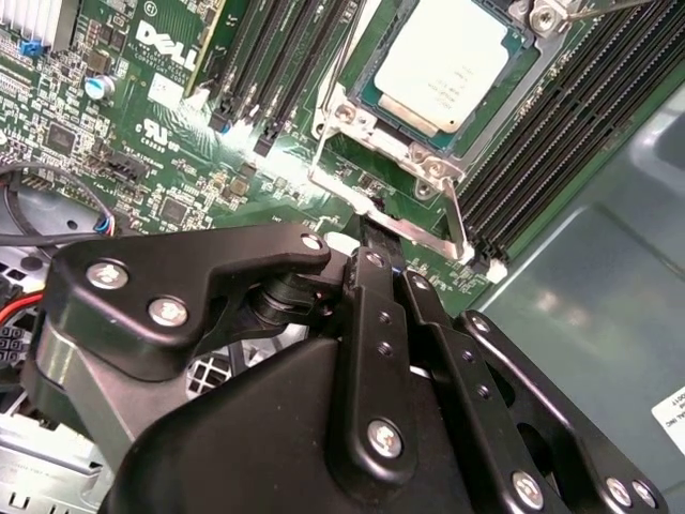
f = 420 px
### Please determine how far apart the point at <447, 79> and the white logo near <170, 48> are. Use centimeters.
11.5

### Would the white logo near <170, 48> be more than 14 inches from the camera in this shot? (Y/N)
N

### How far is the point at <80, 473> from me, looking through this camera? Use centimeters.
19.2

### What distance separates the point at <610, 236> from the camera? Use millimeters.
175

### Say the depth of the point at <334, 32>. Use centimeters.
16.8

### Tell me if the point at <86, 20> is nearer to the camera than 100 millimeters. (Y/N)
N

